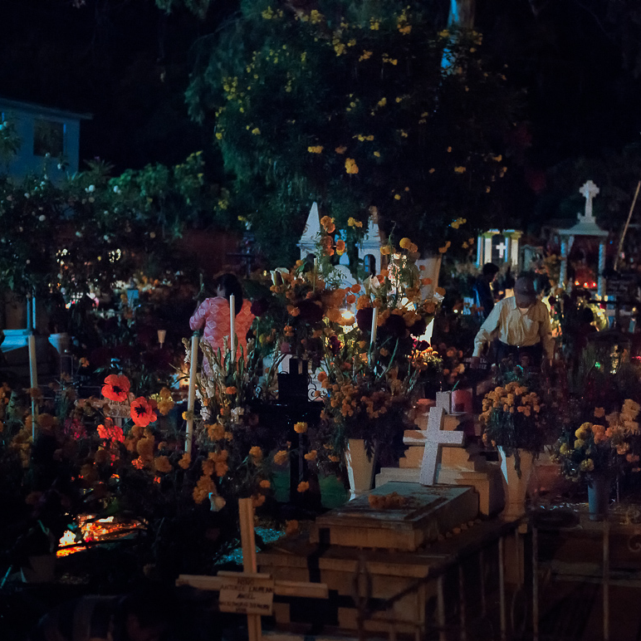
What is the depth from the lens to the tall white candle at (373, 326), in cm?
805.5
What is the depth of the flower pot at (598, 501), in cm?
777.7
